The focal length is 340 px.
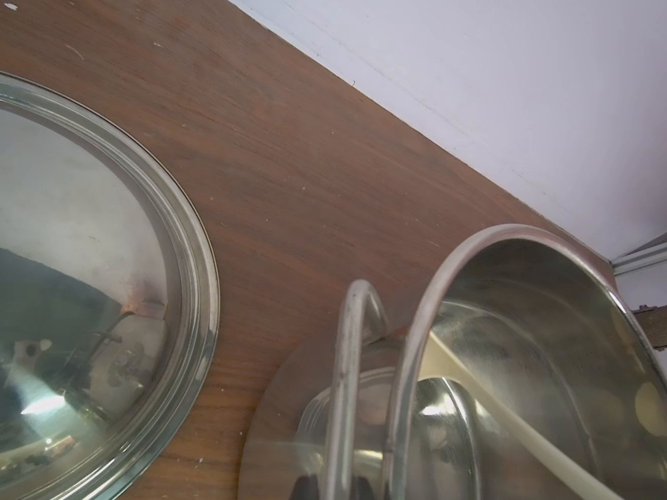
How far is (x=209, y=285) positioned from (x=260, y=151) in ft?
0.480

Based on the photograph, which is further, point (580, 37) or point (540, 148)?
point (540, 148)

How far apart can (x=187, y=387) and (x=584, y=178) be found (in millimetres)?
655

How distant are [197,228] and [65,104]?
11.1cm

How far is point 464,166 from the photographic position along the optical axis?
0.560 meters

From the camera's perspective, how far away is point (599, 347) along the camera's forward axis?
215 mm

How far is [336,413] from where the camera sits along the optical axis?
0.288 feet

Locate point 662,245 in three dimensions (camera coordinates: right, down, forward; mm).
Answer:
(636, -6, 667)

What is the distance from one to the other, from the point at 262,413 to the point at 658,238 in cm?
81.9

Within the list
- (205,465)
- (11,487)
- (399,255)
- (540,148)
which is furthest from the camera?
(540,148)

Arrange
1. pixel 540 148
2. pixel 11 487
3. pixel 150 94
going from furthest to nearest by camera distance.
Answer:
pixel 540 148
pixel 150 94
pixel 11 487

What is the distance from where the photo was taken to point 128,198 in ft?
0.765

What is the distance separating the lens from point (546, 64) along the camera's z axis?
1.439 ft

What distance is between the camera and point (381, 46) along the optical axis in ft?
1.410

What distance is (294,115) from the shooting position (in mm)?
385

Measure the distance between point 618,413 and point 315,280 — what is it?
23.5cm

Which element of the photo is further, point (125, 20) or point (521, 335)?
point (125, 20)

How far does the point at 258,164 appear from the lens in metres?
0.331

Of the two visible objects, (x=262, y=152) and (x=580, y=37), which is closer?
(x=262, y=152)

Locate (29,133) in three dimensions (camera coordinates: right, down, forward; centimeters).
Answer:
(-18.3, -6.5, 20.9)

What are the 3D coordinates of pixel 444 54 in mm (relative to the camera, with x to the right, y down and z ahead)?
(135, -221, 436)

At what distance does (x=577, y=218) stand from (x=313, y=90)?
0.548 m

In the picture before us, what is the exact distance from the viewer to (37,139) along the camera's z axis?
21.1cm
